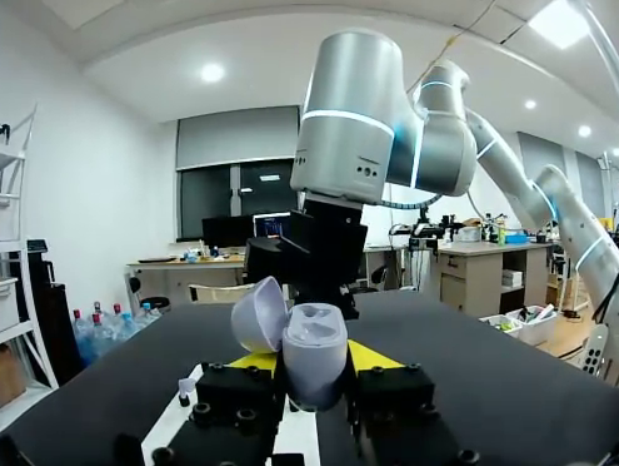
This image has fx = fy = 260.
Of the surface at column 146, row 173 and the case at column 314, row 357, nearest the camera position is the case at column 314, row 357.
The surface at column 367, row 147 appears at a camera distance of 0.2 m.
The distance of the case at column 314, row 357 from the surface at column 126, row 153 is about 3.1 m.
From where the picture was taken, the surface at column 126, row 153 is about 2.3 m away.
